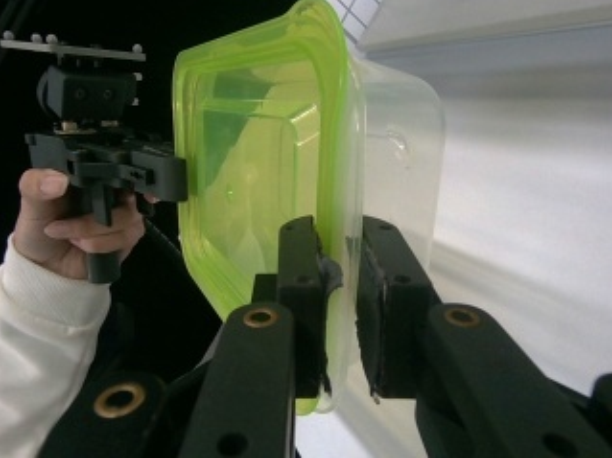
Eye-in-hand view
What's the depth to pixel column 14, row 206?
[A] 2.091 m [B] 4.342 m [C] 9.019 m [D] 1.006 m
D
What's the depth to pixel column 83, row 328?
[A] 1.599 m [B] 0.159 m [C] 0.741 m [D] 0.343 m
D
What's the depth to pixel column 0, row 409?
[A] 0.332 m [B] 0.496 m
A
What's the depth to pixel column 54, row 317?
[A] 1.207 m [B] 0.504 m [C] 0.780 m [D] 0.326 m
D
